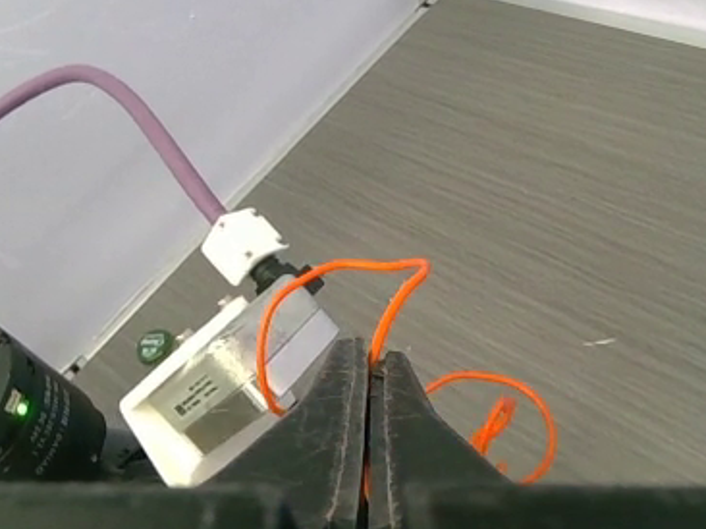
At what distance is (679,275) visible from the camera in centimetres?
59.2

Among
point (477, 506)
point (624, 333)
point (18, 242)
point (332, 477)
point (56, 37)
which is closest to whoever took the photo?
point (477, 506)

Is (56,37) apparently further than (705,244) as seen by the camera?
Yes

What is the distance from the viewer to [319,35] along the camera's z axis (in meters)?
0.906

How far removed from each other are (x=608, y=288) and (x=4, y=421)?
0.497 meters

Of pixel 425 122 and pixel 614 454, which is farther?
pixel 425 122

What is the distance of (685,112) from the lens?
0.684 m

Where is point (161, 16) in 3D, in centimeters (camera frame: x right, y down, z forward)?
(-19.1, -24.7, 76.2)

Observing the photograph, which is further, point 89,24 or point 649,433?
point 89,24

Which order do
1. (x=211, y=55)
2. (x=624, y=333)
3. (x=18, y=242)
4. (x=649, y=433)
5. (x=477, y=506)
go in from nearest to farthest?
(x=477, y=506)
(x=649, y=433)
(x=624, y=333)
(x=18, y=242)
(x=211, y=55)

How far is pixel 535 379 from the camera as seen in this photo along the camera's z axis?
0.587m

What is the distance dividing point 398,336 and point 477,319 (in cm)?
7.1

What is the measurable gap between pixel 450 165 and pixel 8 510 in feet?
2.418

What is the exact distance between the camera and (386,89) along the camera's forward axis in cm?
85.8

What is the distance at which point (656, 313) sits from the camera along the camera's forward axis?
580 mm

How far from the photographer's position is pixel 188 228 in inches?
34.00

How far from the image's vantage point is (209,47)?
81.3cm

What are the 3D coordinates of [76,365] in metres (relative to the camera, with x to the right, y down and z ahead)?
(-0.298, 0.109, 0.822)

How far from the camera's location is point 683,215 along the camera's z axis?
62.3cm

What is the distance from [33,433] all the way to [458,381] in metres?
0.422

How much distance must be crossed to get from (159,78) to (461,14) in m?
0.360

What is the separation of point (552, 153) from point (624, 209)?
0.326 feet

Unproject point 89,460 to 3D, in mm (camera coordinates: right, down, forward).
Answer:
(-90, 67, 260)
